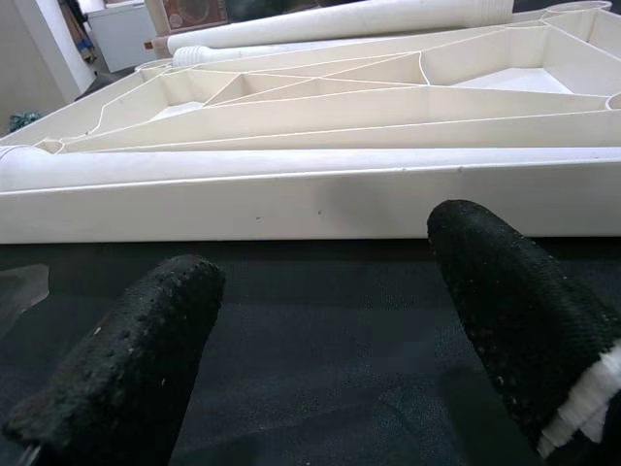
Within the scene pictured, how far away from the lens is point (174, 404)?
71 mm

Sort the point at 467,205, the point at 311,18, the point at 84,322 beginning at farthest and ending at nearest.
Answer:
the point at 311,18 > the point at 84,322 > the point at 467,205

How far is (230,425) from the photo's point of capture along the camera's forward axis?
0.122 metres

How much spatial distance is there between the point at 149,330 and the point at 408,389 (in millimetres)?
87

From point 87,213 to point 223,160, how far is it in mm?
81

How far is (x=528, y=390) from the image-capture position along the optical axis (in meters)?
0.066

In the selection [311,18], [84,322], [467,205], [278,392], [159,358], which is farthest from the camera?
[311,18]

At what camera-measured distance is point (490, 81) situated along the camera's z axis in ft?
1.145

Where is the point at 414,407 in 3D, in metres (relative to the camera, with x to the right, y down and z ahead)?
(0.028, 0.052, 0.119)

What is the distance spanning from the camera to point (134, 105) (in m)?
0.401

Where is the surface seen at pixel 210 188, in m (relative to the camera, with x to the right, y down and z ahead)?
(-0.053, -0.021, 0.189)

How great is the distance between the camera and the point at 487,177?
0.514 ft

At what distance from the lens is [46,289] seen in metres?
0.199

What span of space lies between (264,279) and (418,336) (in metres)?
0.073

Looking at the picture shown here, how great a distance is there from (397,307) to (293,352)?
1.70 inches

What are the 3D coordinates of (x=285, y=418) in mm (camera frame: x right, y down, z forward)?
(-11, 57, 121)

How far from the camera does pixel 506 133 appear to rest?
18.8cm

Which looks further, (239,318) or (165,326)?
(239,318)

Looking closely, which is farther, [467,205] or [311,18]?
[311,18]

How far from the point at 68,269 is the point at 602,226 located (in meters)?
0.253

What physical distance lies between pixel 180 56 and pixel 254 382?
1.460 ft

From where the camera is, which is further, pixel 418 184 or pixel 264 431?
pixel 418 184

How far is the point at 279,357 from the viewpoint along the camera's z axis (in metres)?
0.141
